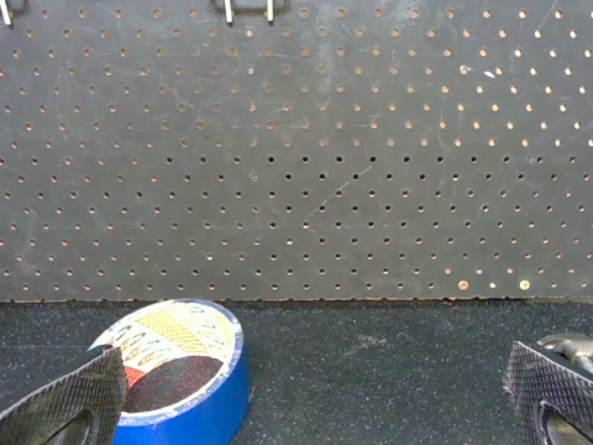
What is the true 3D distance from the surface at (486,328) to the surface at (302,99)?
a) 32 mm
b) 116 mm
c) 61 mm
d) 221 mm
d) 221 mm
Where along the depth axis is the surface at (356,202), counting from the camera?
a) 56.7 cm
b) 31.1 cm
b) 31.1 cm
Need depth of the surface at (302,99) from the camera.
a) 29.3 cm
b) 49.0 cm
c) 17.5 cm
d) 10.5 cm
a) 29.3 cm
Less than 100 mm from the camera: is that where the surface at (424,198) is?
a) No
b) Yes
a) No
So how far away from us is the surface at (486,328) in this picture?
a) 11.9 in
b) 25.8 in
a) 11.9 in
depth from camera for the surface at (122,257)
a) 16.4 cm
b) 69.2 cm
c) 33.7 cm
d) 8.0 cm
c) 33.7 cm
